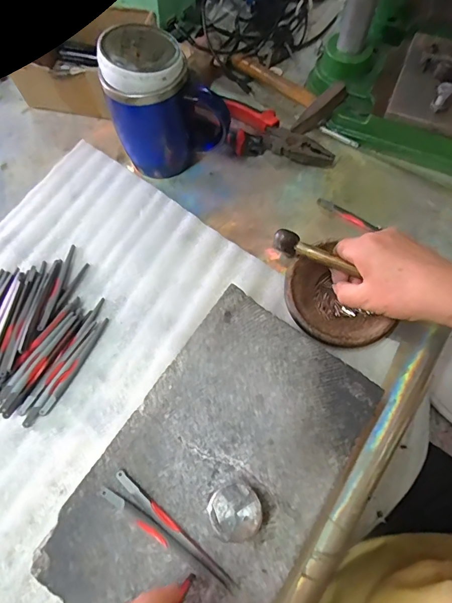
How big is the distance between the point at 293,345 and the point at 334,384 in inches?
1.70

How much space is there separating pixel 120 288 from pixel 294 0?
0.540 m

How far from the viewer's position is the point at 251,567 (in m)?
0.257

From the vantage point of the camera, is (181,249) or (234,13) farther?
(234,13)

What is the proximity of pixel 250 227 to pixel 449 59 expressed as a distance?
0.304 m

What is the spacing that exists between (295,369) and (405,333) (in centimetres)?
14.3

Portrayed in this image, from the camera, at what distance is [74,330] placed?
37.4 cm

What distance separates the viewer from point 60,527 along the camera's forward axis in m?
0.264

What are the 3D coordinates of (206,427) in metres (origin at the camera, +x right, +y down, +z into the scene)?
(-0.015, 0.095, 0.290)

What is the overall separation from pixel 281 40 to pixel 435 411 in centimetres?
78.4

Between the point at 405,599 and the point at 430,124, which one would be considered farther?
the point at 430,124

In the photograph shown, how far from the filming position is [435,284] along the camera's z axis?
29.3 cm

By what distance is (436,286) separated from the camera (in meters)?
0.293

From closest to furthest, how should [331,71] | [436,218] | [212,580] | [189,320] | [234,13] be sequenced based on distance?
[212,580] < [189,320] < [436,218] < [331,71] < [234,13]

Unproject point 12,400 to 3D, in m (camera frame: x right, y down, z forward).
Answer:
(-0.189, 0.088, 0.341)

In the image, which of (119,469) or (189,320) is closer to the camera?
(119,469)

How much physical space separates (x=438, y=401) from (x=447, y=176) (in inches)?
22.11

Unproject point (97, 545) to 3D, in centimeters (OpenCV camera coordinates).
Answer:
(-8.7, 16.5, 26.1)

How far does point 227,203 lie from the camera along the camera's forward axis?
17.63 inches

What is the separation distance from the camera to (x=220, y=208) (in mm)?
446

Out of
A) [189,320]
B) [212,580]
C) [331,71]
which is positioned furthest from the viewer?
[331,71]

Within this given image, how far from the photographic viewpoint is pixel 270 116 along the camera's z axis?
46.2 cm

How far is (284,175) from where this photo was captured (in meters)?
0.455
